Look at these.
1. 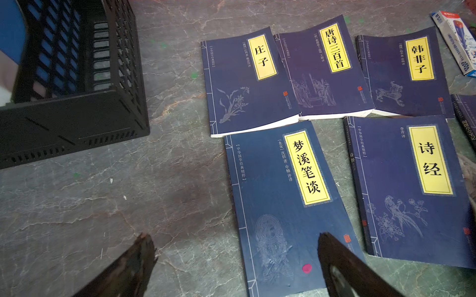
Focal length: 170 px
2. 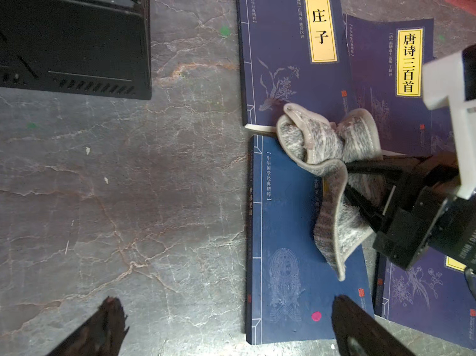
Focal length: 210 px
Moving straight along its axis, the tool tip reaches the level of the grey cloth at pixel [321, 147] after 14.8 cm.
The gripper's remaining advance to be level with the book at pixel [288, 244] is 10.5 cm.
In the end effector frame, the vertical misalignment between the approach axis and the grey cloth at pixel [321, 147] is 2.5 cm up.
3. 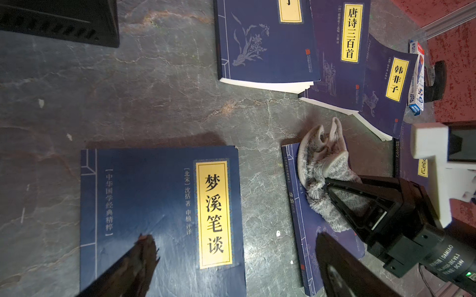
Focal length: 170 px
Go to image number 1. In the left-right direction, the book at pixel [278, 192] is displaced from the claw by 5.5 cm to the right.
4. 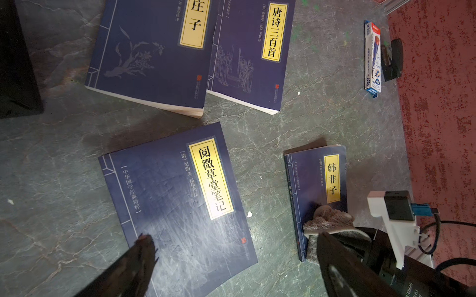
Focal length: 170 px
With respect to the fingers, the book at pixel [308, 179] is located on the right.
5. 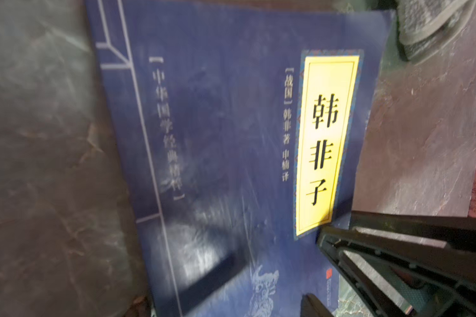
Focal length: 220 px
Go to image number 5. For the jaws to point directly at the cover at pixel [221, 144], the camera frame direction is up.
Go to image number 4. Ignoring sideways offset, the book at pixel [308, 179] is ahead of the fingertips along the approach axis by 19.4 cm.
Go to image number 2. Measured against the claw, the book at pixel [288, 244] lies right.
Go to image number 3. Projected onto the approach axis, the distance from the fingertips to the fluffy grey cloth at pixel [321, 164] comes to 11.9 cm.
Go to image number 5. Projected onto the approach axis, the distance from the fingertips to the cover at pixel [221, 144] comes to 2.7 cm.
